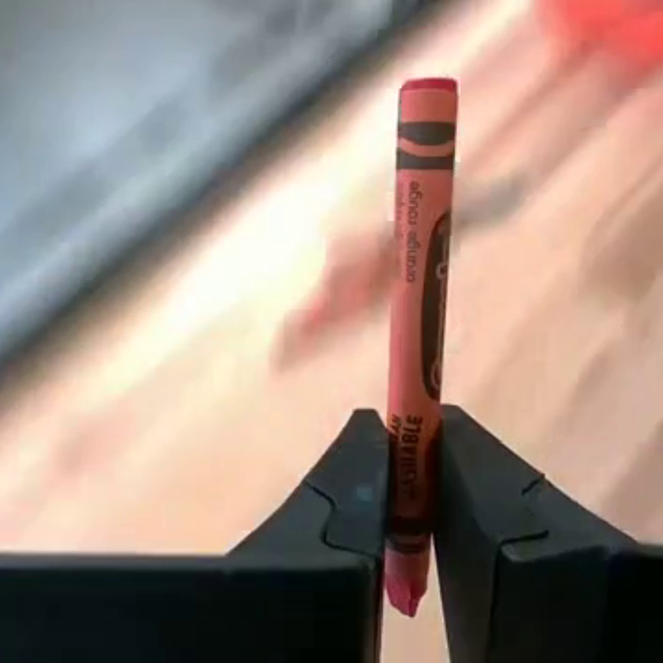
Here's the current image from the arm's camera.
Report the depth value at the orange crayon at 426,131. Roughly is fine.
0.08 meters
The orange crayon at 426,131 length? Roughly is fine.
0.08 meters
